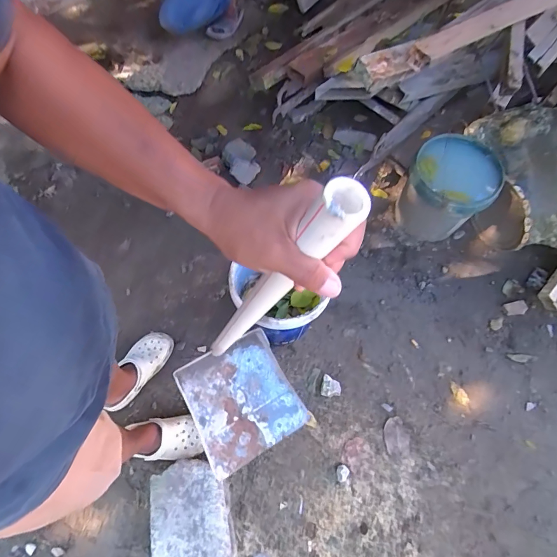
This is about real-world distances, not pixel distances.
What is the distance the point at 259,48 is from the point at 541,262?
1534mm

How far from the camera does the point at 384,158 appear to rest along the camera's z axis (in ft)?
5.06

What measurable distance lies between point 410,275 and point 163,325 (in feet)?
3.07

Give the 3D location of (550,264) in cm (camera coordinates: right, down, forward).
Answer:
(101.5, -5.3, 135.2)

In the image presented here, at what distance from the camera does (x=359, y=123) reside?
1.66 m

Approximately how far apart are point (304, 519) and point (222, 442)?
15.01 inches

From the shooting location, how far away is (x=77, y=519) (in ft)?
3.38

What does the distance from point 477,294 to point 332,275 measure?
130.8cm

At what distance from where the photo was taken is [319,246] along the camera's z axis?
26.6 centimetres

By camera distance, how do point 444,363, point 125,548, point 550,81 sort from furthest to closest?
point 550,81 → point 444,363 → point 125,548

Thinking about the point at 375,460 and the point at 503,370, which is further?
the point at 503,370

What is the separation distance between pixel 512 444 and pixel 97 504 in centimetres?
127.3

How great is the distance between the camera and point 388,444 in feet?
3.72

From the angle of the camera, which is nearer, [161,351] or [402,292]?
[161,351]

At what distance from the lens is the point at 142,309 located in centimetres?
132.9

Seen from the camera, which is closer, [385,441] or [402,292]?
[385,441]

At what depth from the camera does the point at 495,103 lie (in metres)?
1.35

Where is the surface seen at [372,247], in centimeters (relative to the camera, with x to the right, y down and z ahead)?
(36.5, -12.0, 141.1)

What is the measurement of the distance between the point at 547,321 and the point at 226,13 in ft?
6.25

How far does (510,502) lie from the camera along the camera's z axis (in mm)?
1072

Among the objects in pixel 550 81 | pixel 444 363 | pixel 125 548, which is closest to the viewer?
pixel 125 548

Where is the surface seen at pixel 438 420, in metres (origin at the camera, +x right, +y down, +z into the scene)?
(0.521, 0.463, 1.183)

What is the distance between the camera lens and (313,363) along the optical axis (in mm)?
1236
